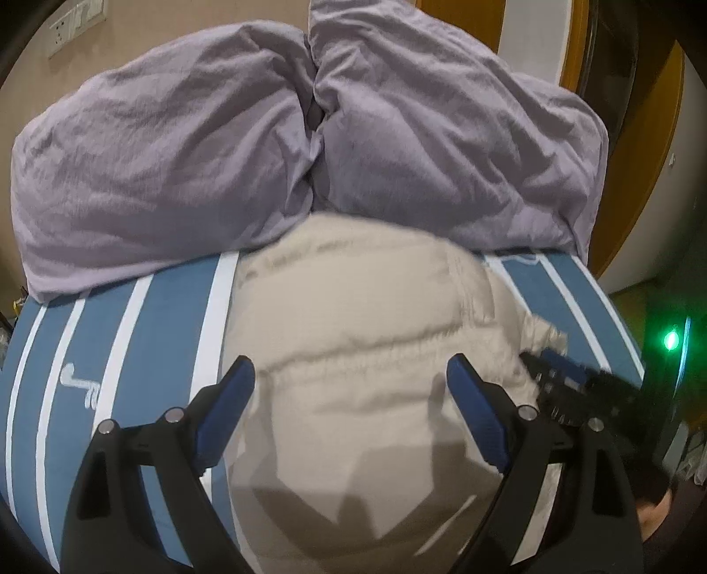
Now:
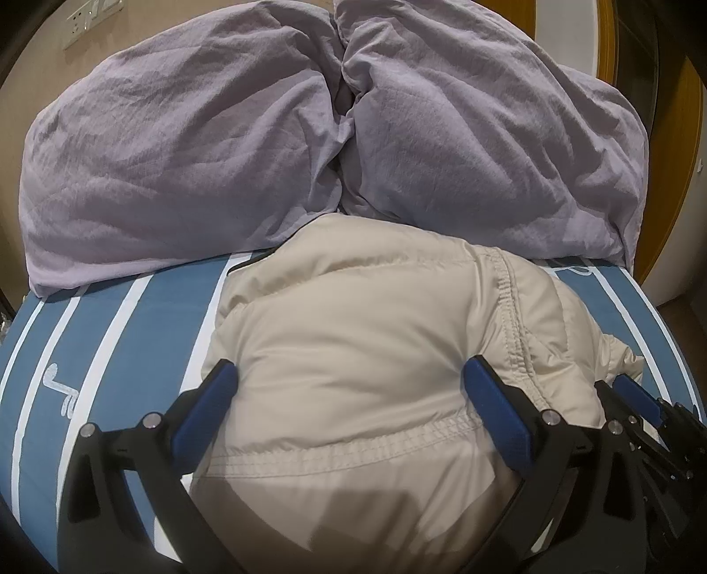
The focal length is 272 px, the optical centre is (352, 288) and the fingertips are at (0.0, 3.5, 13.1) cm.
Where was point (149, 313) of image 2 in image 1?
[155, 309]
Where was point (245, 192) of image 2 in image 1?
[233, 203]
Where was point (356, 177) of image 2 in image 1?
[325, 186]
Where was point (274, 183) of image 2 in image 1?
[257, 194]
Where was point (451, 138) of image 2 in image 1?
[405, 155]
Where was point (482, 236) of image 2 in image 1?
[433, 233]
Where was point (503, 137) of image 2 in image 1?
[450, 153]
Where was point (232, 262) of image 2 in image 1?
[224, 261]
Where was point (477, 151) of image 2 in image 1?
[427, 165]
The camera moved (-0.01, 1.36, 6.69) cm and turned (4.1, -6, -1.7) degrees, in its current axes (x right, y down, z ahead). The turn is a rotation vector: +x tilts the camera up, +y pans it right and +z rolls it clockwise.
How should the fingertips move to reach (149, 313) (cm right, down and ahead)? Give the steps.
In image 1: (155, 309)
Lens distortion: noticeable, but triangulation still works here
Without the rotation = (155, 309) rotated by (-4.1, 6, 1.7) degrees = (194, 322)
Disparity in x = 194 − 149 = 45 px
Pixels from centre = 194 − 352 = -158 px
Depth = (focal length × move right − pixels from centre × move ahead) ÷ disparity = (272 × (-0.01) − (-158) × 6.69) ÷ 45 = (-2.72 − (-1057.02)) ÷ 45 = 1054.3 ÷ 45 = 23.4 cm
Right of the camera ≈ -22.0 cm
Down from the camera ≈ 2.8 cm
From the fingertips = (right, down, depth) − fingertips = (-22.0, 2.8, 23.4) − (0.0, 3.5, 13.1) = (-22.0, -0.7, 10.3) cm
If I closed now, would that point be between the fingertips? no
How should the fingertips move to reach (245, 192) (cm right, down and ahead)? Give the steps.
In image 1: (233, 203)
Lens distortion: noticeable, but triangulation still works here
Without the rotation = (233, 203) rotated by (-4.1, 6, 1.7) degrees = (270, 224)
Disparity in y = 224 − 192 = 32 px
Pixels from centre = 224 − 288 = -64 px
Depth = (focal length × move down − pixels from centre × move ahead) ÷ disparity = (272 × 1.36 − (-64) × 6.69) ÷ 32 = (369.92 − (-428.16)) ÷ 32 = 798.08 ÷ 32 = 24.9 cm
Right of the camera ≈ -10.8 cm
Down from the camera ≈ -9.8 cm
From the fingertips = (right, down, depth) − fingertips = (-10.8, -9.8, 24.9) − (0.0, 3.5, 13.1) = (-10.8, -13.3, 11.8) cm
If I closed now, would that point be between the fingertips? no
